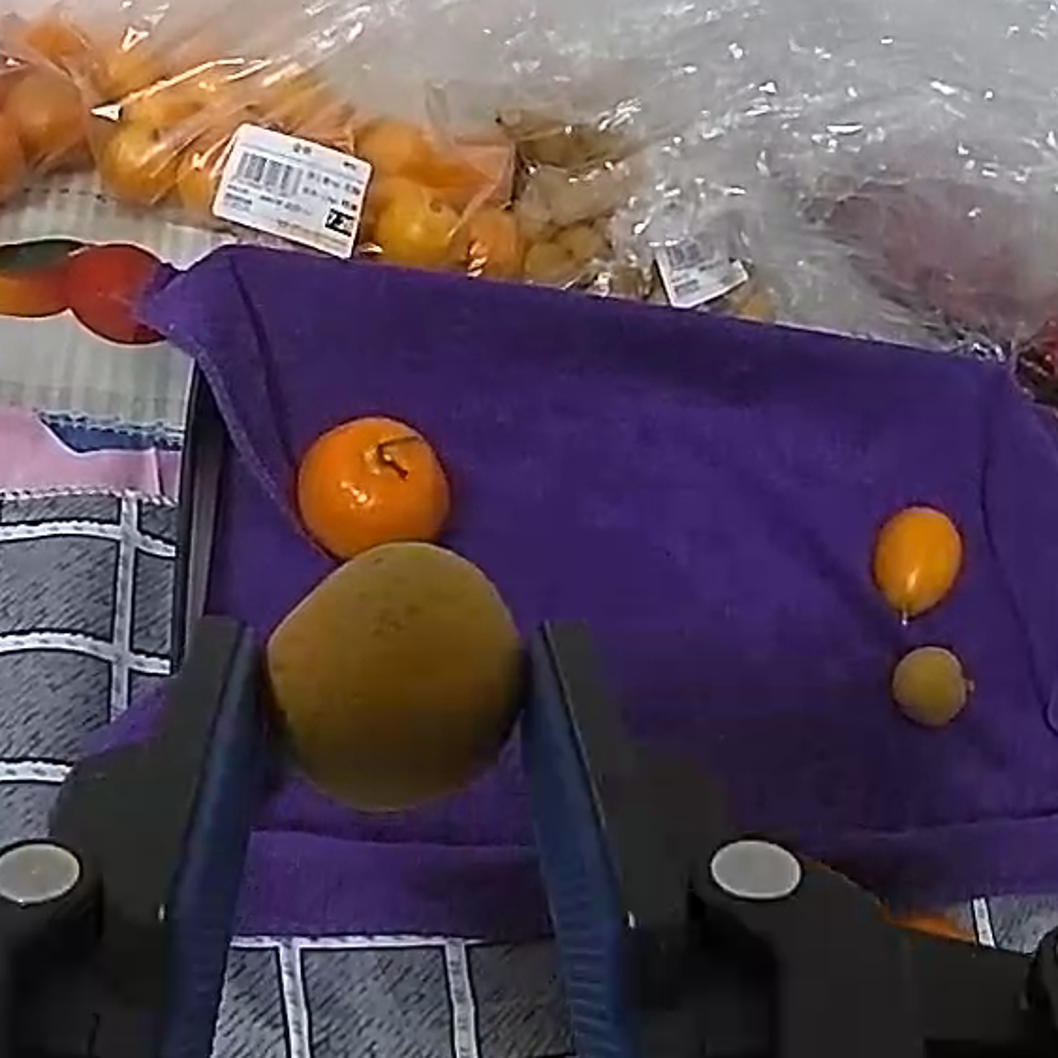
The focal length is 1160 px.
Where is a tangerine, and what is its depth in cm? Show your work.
Position in the image: (373, 483)
Opposite edges: (295, 501), (444, 469)
Span in pixels = sqrt((444 - 295)^2 + (501 - 469)^2) = 152 px
True span: about 4.2 cm
Distance from the camera = focal length * true span / span in pixels = 1160 * 4.2 / 152 = 32.1 cm
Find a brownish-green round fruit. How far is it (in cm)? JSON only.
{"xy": [393, 668], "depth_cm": 10.8}
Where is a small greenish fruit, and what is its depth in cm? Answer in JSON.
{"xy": [931, 683], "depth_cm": 32.6}
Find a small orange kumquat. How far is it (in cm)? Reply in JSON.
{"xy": [916, 559], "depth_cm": 35.4}
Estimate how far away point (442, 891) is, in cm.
24.7
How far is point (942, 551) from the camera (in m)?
0.35
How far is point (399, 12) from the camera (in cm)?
41.1
